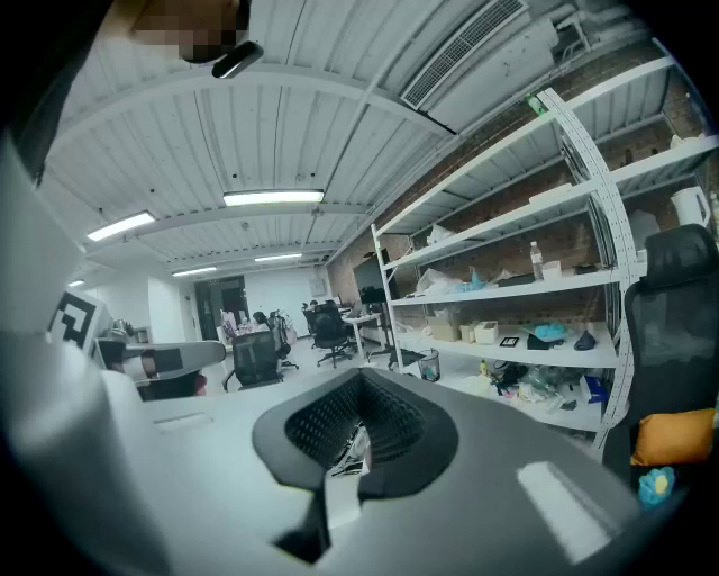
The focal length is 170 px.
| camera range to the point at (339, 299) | 446 cm. |
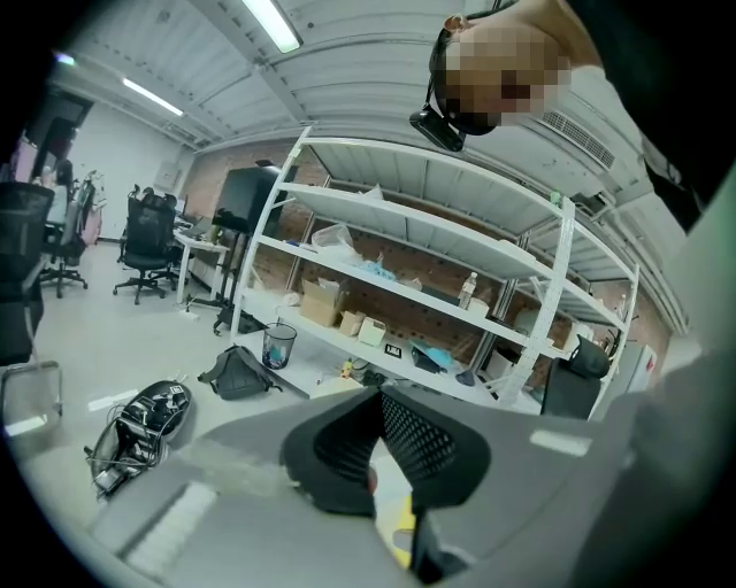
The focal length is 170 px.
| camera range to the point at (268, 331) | 104 cm. |
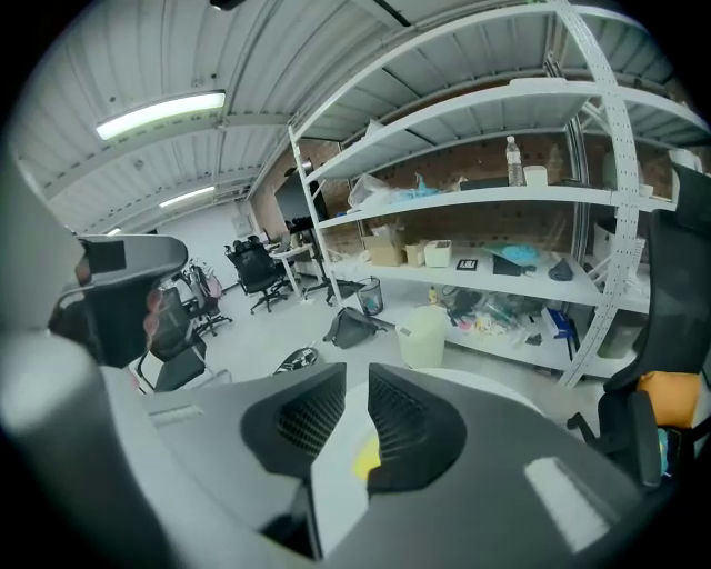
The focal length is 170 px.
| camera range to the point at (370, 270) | 123 cm. |
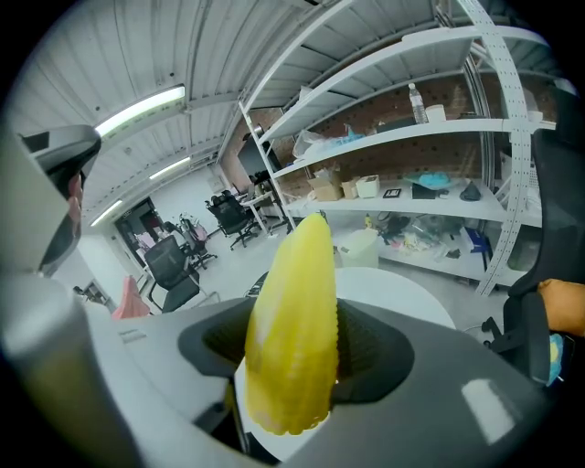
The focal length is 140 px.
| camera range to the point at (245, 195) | 357 cm. |
